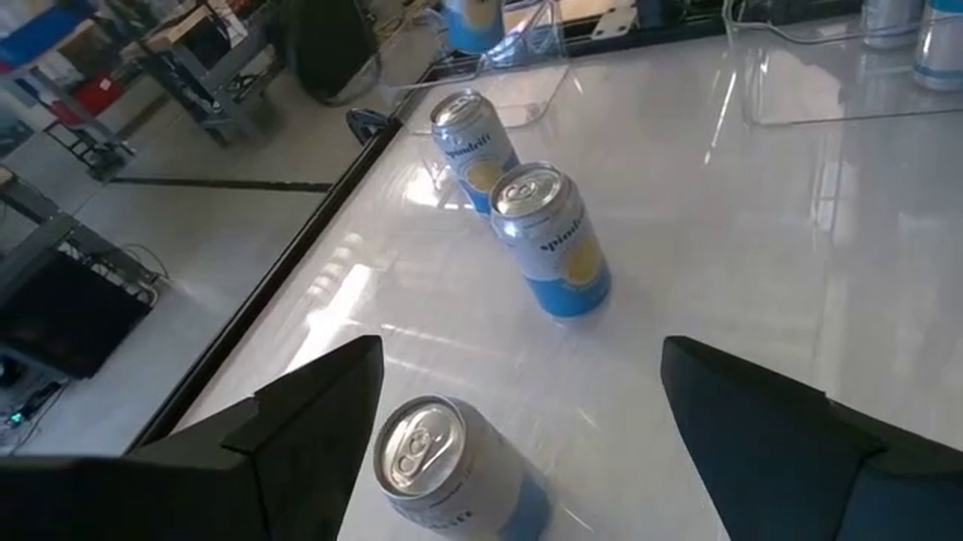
In the photo, does the silver-topped can at (470, 132) appear to the left of the hand?
Yes.
Distance from the jaw tips to the silver-topped can at (470, 132) along the approach axis?
Estimated 37.1 cm.
